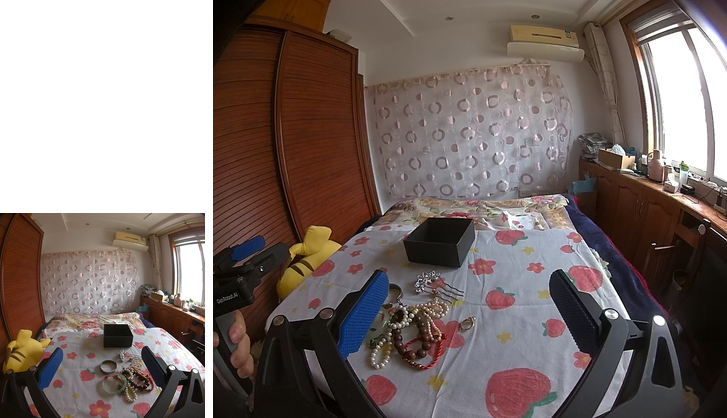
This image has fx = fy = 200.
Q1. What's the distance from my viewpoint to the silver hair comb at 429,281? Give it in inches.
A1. 14.0 inches

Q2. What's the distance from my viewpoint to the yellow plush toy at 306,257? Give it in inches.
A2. 23.3 inches

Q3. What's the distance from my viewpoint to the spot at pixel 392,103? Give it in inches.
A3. 75.4 inches

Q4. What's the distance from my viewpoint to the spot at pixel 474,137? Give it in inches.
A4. 79.7 inches

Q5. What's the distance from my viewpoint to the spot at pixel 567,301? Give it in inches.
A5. 3.2 inches

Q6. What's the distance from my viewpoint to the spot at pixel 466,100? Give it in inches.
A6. 73.7 inches

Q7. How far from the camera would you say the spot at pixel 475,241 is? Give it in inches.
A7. 19.3 inches

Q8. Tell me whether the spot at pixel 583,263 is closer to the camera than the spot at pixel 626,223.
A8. yep

